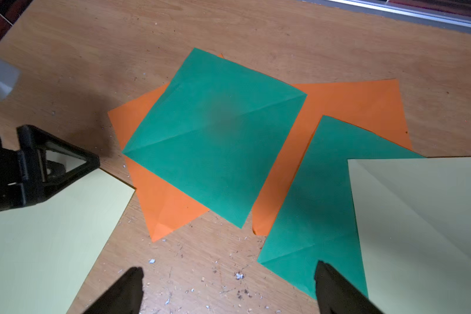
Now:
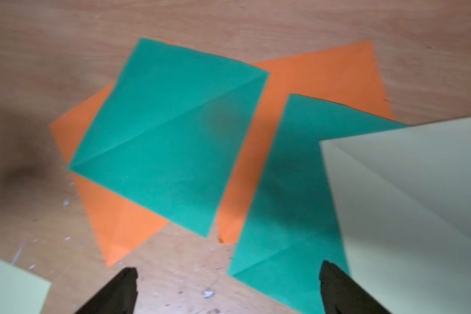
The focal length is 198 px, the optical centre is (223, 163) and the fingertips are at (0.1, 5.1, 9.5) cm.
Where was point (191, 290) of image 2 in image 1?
[224, 270]
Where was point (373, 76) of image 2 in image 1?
[397, 111]
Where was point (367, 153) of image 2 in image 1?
[387, 175]
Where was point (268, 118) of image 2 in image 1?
[303, 134]
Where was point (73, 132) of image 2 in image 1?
[129, 121]
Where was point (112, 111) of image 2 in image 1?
[165, 108]
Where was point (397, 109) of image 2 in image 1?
[416, 141]
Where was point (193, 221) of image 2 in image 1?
[230, 212]
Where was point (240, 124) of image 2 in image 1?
[278, 135]
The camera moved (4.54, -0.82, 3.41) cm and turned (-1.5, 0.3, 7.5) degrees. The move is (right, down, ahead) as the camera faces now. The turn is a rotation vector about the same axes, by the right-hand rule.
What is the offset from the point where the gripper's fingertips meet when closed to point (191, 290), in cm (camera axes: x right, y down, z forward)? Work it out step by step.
In image 1: (224, 270)
Lens distortion: small
With the camera's turn undone = (224, 270) rotated by (1.5, -0.3, -7.5) degrees = (236, 262)
Shift in x = 236 − 191 = 45 px
Pixels from centre = 236 − 223 = 13 px
Depth = (focal length × move right − pixels from centre × move ahead) / shift = (198 × 4.54 − 13 × 3.41) / 45 = (898.92 − 44.33) / 45 = 854.59 / 45 = 19.0 cm
Right of the camera ≈ -3.1 cm
Down from the camera ≈ 11.3 cm
From the fingertips = (right, down, depth) − fingertips = (-3.1, 11.3, 19.0) − (0.1, 5.1, 9.5) = (-3.2, 6.2, 9.5) cm
Between the fingers? no
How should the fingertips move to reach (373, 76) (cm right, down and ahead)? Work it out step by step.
In image 1: (397, 111)
Lens distortion: small
With the camera's turn undone = (397, 111) rotated by (1.5, -0.3, -7.5) degrees = (388, 83)
Shift in x = 388 − 373 = 15 px
Pixels from centre = 388 − 223 = 165 px
Depth = (focal length × move right − pixels from centre × move ahead) / shift = (198 × 4.54 − 165 × 3.41) / 15 = (898.92 − 562.65) / 15 = 336.27 / 15 = 22.4 cm
Right of the camera ≈ 16.9 cm
Down from the camera ≈ -9.2 cm
From the fingertips = (right, down, depth) − fingertips = (16.9, -9.2, 22.4) − (0.1, 5.1, 9.5) = (16.8, -14.3, 12.9) cm
Between the fingers? no
